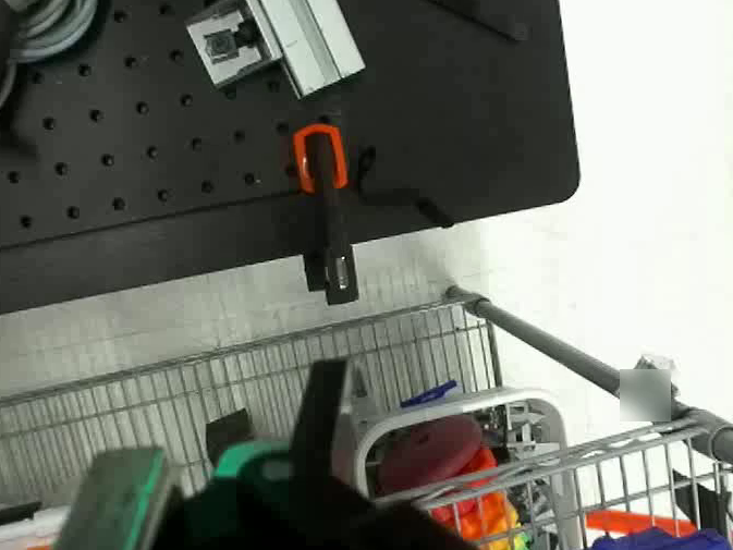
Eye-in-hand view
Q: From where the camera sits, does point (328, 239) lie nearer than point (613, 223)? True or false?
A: true
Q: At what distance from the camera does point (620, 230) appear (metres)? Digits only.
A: 1.41
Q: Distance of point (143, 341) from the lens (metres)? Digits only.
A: 1.24
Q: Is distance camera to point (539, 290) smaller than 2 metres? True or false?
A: true
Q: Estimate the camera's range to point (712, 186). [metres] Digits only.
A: 1.43
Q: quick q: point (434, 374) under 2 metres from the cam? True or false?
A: true
